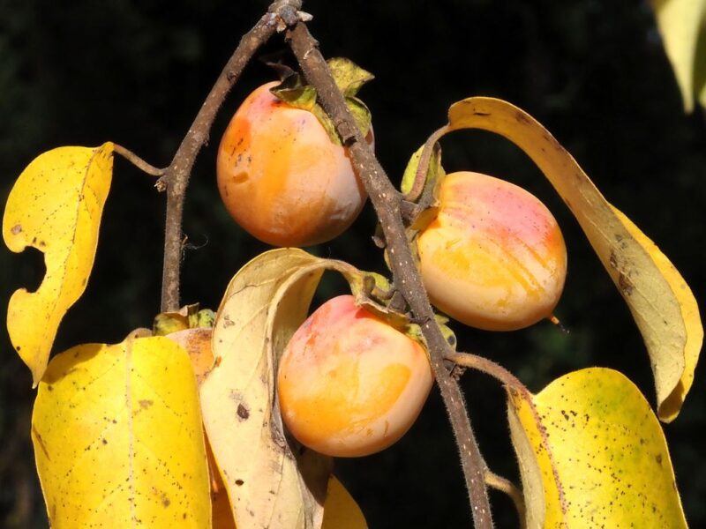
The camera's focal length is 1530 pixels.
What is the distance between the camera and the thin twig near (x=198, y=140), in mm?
385 millimeters

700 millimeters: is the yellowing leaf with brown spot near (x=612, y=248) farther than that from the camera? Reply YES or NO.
NO

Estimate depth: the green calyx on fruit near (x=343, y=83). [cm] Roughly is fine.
40 centimeters

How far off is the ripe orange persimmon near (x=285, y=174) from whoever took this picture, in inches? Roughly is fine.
15 inches

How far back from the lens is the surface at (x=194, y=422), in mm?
340 millimeters

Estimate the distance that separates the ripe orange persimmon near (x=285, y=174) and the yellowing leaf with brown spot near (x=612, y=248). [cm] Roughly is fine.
8 centimeters

